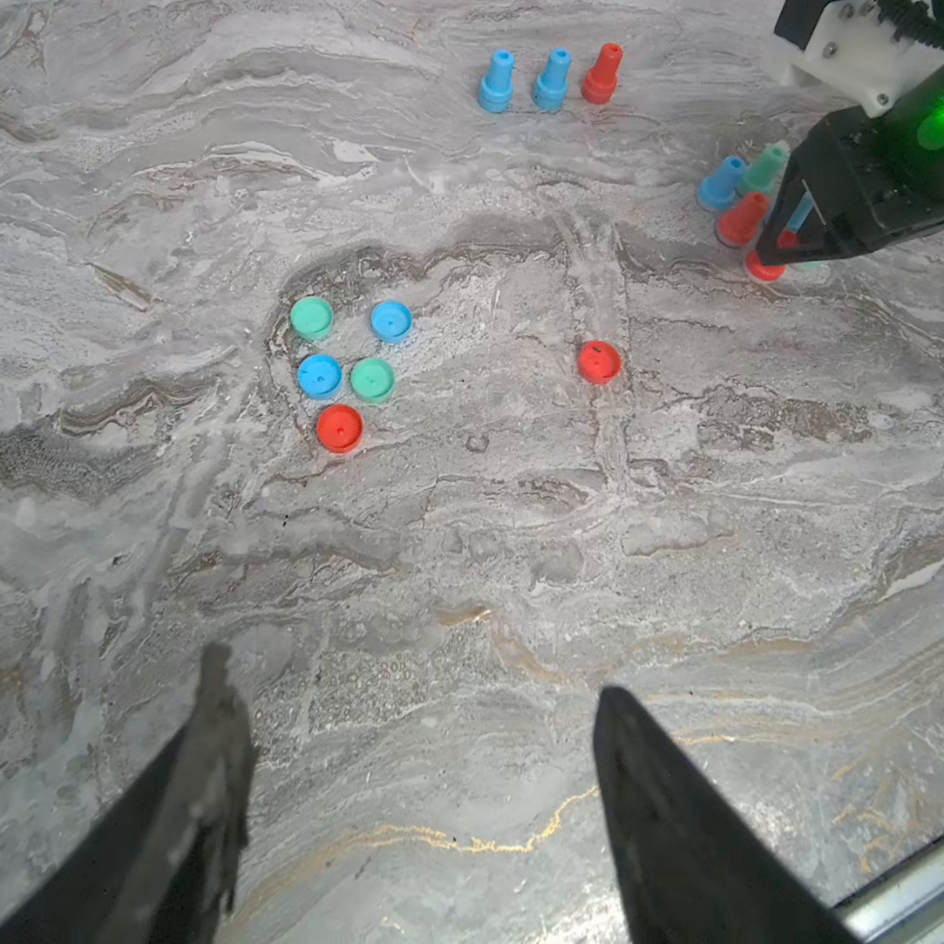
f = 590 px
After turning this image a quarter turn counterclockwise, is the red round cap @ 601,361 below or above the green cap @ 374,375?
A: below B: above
B
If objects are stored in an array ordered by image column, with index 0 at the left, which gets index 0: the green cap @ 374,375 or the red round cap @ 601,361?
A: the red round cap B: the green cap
B
